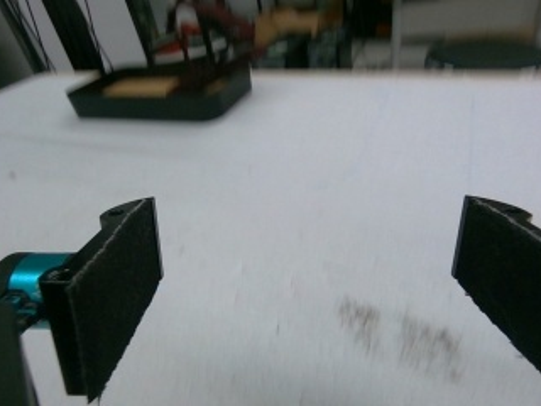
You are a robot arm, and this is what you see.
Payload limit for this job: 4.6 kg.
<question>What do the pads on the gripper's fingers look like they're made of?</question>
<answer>Black foam or rubber-like material</answer>
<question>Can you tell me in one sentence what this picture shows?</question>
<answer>A gripper's two black-padded fingers are held open over a white, slightly marked tabletop, with a dark tray at the back left.</answer>
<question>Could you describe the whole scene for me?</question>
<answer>Two dark gripper fingers stand apart over a white table that has some brownish smudges on it, and there is nothing between them. A shiny teal part sits beside the left finger. Farther back, a black tray with a few things in it rests on the table, and the background behind it is blurry and cluttered.</answer>
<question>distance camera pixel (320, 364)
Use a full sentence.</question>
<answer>Pixel (320, 364) has a depth from the camera of 148 mm.</answer>
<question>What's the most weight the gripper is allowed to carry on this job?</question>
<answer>4.6 kg</answer>
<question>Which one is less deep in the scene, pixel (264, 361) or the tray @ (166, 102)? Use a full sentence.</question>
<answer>Comparing pixel (264, 361) with the tray @ (166, 102), the nearer to the camera is pixel (264, 361).</answer>
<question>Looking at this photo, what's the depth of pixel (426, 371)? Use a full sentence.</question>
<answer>Pixel (426, 371) lies at roughly 139 mm from the camera.</answer>
